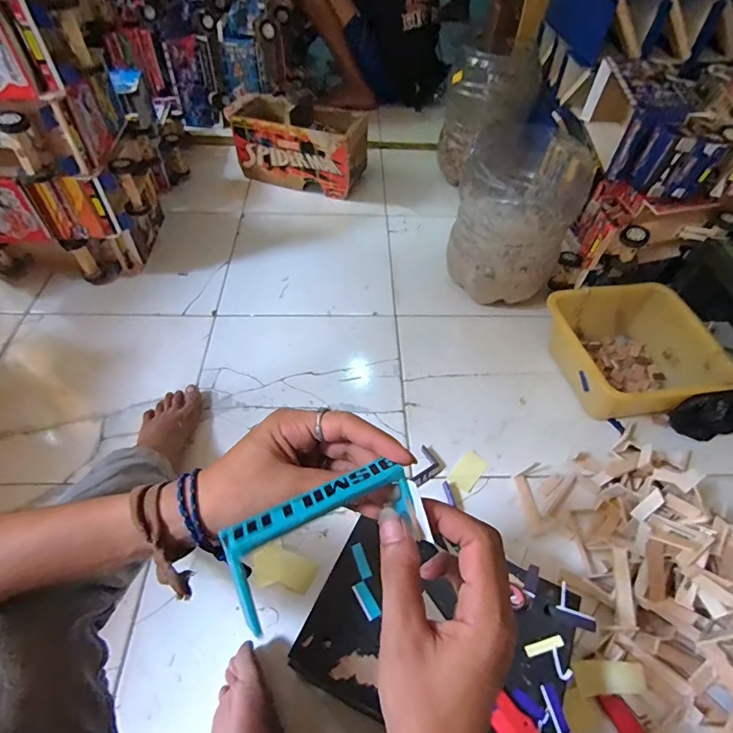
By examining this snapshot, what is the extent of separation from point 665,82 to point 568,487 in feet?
2.628

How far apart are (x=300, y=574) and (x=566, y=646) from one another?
355 mm

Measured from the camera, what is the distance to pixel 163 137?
1.255 m

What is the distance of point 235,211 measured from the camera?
1245 millimetres

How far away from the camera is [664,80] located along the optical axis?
34.93 inches

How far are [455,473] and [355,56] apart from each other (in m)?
1.501

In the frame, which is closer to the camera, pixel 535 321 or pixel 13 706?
pixel 13 706

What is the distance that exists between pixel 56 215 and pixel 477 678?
40.49 inches

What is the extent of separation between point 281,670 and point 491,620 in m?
0.463

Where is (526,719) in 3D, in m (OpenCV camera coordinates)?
(0.161, 0.354, 0.430)

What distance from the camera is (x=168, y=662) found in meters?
0.566

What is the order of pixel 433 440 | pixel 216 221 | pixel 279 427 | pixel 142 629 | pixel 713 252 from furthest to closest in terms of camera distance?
1. pixel 216 221
2. pixel 713 252
3. pixel 433 440
4. pixel 142 629
5. pixel 279 427

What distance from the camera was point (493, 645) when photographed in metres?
0.216

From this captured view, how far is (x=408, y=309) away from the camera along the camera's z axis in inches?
39.72

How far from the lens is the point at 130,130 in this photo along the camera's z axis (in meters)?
1.012

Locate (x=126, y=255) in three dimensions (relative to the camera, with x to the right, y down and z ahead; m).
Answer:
(-0.549, -0.253, 1.043)

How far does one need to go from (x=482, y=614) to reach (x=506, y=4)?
155.9 centimetres

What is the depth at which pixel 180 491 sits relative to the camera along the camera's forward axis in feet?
0.900

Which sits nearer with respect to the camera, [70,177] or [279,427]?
[279,427]

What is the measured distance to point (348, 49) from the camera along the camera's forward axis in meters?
1.566

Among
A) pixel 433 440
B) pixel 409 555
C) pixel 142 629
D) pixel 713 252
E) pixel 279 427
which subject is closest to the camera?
pixel 409 555

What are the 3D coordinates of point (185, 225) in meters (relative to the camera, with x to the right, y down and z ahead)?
(-0.474, -0.369, 1.194)

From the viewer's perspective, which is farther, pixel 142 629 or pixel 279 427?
pixel 142 629
